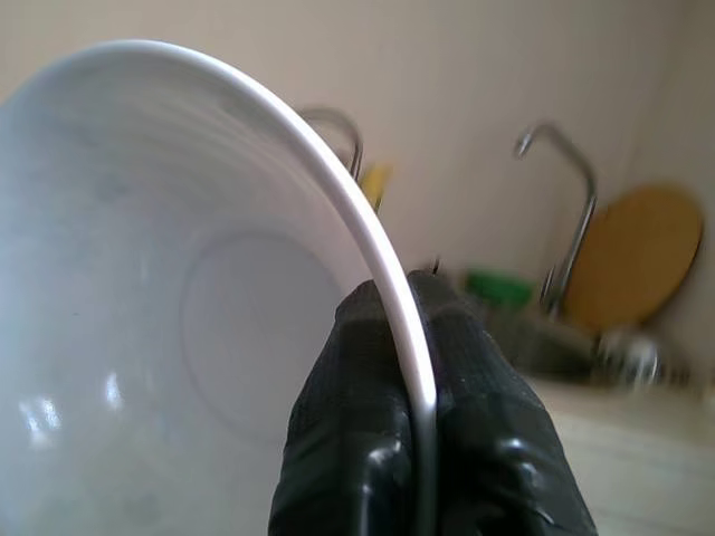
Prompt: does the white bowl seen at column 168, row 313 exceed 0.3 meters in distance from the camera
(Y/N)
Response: N

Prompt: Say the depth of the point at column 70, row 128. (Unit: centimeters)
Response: 10.7 centimeters

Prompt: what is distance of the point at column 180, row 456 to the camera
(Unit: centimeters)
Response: 13.3 centimeters

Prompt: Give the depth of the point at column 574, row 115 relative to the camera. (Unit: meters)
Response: 0.905 meters

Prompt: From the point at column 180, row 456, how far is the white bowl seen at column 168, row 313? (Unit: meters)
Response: 0.042 meters

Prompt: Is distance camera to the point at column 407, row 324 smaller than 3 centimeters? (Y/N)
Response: N

